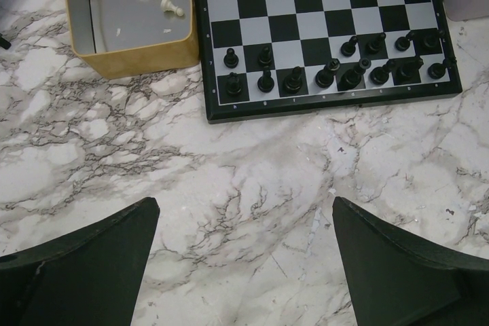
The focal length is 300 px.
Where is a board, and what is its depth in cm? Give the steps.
Pixel: (305, 28)
Endpoints: (201, 61), (449, 36)
Apparent size = sqrt((449 - 201)^2 + (61 - 36)^2) = 249 px
Real size: about 28.0 cm
Distance = focal length * real size / apparent size = 300 * 28.0 / 249 = 33.7 cm
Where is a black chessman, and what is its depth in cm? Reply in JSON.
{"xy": [324, 76], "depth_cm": 30.3}
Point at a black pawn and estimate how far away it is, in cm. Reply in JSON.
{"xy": [231, 58], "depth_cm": 30.1}
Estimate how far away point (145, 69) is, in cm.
31.8
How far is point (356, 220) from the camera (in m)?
0.12
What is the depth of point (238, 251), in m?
0.31
